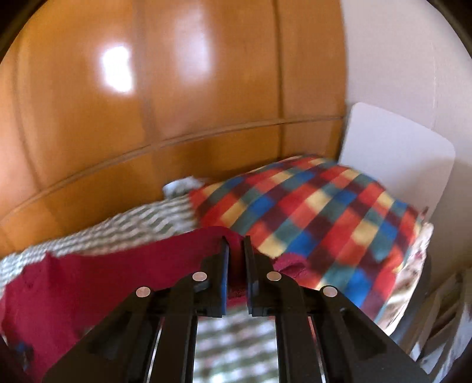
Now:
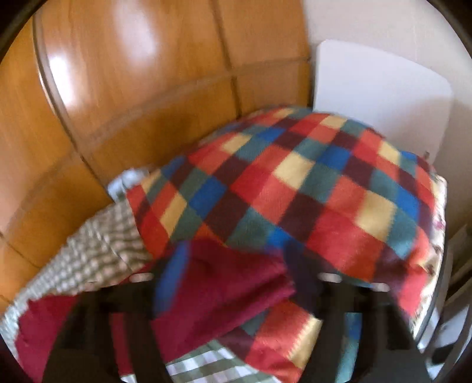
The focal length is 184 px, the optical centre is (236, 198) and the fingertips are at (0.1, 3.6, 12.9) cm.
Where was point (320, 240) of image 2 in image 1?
[328, 241]
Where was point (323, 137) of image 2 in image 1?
[340, 184]
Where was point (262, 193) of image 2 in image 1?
[297, 212]
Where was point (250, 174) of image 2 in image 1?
[291, 200]
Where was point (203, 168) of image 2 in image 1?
[257, 189]
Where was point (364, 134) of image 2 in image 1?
[369, 185]
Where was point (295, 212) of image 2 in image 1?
[314, 225]
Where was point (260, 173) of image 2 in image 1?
[297, 200]
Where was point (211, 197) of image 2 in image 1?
[264, 209]
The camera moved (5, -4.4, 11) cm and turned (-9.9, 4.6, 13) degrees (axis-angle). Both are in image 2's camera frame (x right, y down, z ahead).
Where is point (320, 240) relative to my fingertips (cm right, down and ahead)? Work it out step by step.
In image 1: (328, 241)
Lens distortion: large, but it mostly cancels out here
Without the rotation = (328, 241) rotated by (9.9, -4.6, -13) degrees = (312, 189)
Disparity in y = 189 - 240 = -51 px
Pixels from centre = 189 - 198 = -9 px
Depth = (focal length * move down - pixels from centre * move ahead) / disparity = (184 * (-4.4) - (-9) * 11) / (-51) = (-809.6 - (-99)) / (-51) = -710.6 / (-51) = 13.9 cm
Right of the camera ~ 7.0 cm
Down from the camera ~ 3.5 cm
From the fingertips = (right, down, depth) - fingertips = (7.0, 3.5, 13.9) - (0.1, 3.6, 12.9) = (6.9, -0.1, 1.0) cm
Between the fingers? no
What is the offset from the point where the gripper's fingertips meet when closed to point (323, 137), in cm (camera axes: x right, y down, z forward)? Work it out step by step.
In image 1: (340, 184)
Lens distortion: too large to triangulate
Depth by eye ~ 21.4 cm
Right of the camera ~ 11.6 cm
Down from the camera ~ -8.0 cm
From the fingertips = (right, down, depth) - fingertips = (11.6, -8.0, 21.4) - (0.1, 3.6, 12.9) = (11.5, -11.6, 8.5) cm
Between the fingers? no
